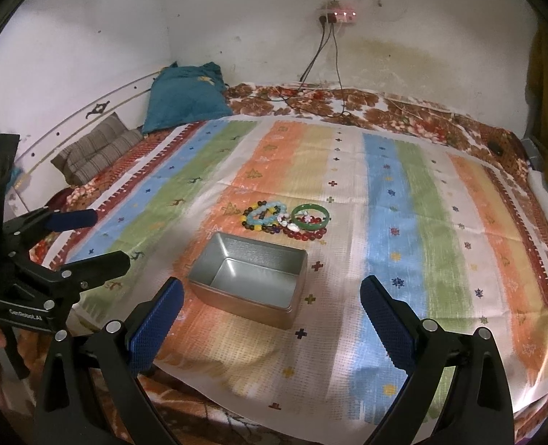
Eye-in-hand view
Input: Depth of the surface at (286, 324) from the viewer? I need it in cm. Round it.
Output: 27
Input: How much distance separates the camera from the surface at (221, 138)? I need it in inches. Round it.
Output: 28
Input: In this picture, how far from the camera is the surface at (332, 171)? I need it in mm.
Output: 535
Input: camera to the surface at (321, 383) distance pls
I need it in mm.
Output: 212
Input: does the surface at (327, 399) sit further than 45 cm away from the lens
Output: No
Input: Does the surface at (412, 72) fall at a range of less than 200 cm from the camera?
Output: Yes
